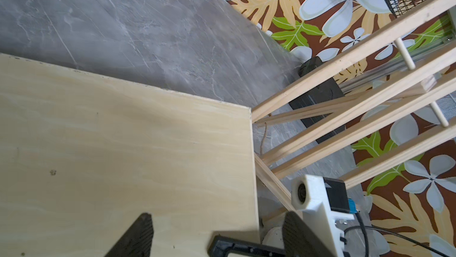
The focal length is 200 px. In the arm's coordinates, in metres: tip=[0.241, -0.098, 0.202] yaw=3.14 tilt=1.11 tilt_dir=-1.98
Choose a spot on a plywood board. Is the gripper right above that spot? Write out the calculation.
Plywood board: at (87, 135)
Spot straight below the gripper: (112, 226)
Gap right in the picture ≈ -0.055 m
Gap up in the picture ≈ 0.065 m
Picture right, in the arm's axes = (cos(yaw), sin(yaw)) = (cos(3.14), sin(3.14)) = (-1.000, 0.002)
Picture up, in the arm's axes = (-sin(yaw), cos(yaw)) = (-0.002, -1.000)
Move = gap right * picture right + gap up * picture up = -0.055 * (-1.000, 0.002) + 0.065 * (-0.002, -1.000) = (0.055, -0.065) m
Goal = tip + move = (0.241, -0.098) + (0.055, -0.065) = (0.296, -0.163) m
Distance to move = sqrt(0.055^2 + (-0.065)^2) = 0.085 m
Lined up (within 0.02 m)? 0.085 >= 0.02, so no
